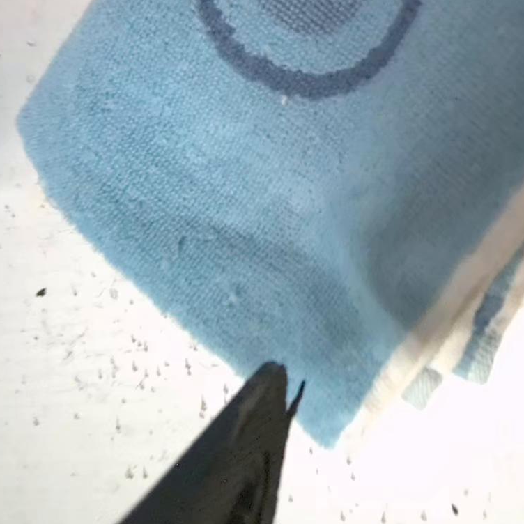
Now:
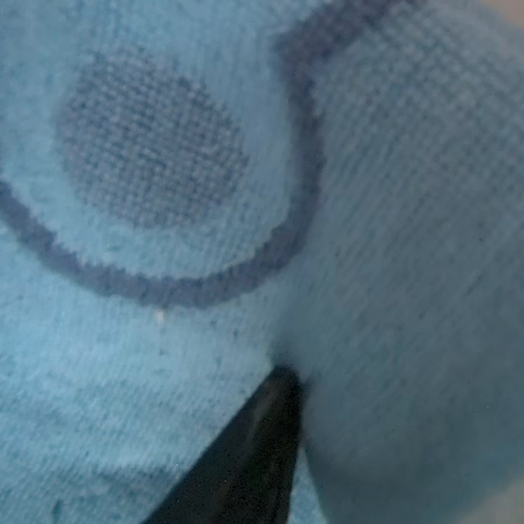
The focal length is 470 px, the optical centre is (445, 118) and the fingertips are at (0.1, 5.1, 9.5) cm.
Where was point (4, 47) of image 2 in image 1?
out of view
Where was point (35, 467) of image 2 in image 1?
[171, 211]
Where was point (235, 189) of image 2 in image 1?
[354, 15]
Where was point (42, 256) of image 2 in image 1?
[219, 45]
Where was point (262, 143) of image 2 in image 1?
out of view
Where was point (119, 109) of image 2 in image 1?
out of view
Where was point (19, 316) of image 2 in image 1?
[187, 91]
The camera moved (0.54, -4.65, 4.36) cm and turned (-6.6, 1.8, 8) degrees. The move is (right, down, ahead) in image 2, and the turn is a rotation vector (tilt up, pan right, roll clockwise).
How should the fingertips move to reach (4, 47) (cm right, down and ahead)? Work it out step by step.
Same point in image 1: out of view, so can't triangulate
Depth ≈ 7.9 cm
Right of the camera = (x − centre x) × depth / focal length = (4 − 445) × 7.9 / 470 = -7.4 cm
Down from the camera = (y − centre y) × depth / focal length = (47 − 118) × 7.9 / 470 = -1.2 cm
Offset = (right, down, depth) − fingertips = (-7.4, -1.2, 7.9) − (0.1, 5.1, 9.5) = (-7.5, -6.3, -1.6) cm
Between the fingers? no
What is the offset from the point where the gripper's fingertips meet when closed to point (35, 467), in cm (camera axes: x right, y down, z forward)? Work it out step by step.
Same point in image 1: (171, 211)
Lens distortion: small
Corrected for the turn = (171, 211) rotated by (6.6, -1.8, -8) degrees = (169, 195)
Parallax in y = 195 − 467 = -272 px
Pixels from centre = 195 − 118 = 77 px
Depth = (focal length × move down − pixels from centre × move ahead) / parallax = (470 × (-4.65) − 77 × 4.36) / (-272) = (-2185.5 − 335.72) / (-272) = -2521.22 / (-272) = 9.3 cm
Right of the camera ≈ -8.1 cm
Down from the camera ≈ 6.5 cm
Offset = (right, down, depth) − fingertips = (-8.1, 6.5, 9.3) − (0.1, 5.1, 9.5) = (-8.2, 1.4, -0.2) cm
Between the fingers? no
